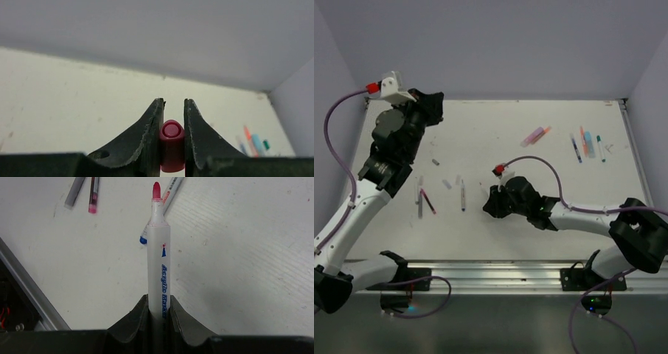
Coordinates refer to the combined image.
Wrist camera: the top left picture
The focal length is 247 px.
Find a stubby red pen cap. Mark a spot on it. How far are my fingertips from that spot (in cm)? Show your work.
Where the fingertips would meet: pixel (177, 103), depth ≈ 14.8 cm
Stubby red pen cap: pixel (171, 144), depth ≈ 11.4 cm
Ahead = object depth - fingertip depth = 11.4 - 14.8 = -3.4 cm
Right of the fingertips ≈ -0.1 cm
Down from the fingertips ≈ 1.3 cm
Straight-line distance = √(ahead² + right² + down²) = √((-3.4)² + (-0.1)² + 1.3²) = 3.6 cm
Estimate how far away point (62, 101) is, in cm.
53.1
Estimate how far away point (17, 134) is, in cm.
44.6
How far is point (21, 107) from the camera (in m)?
0.481
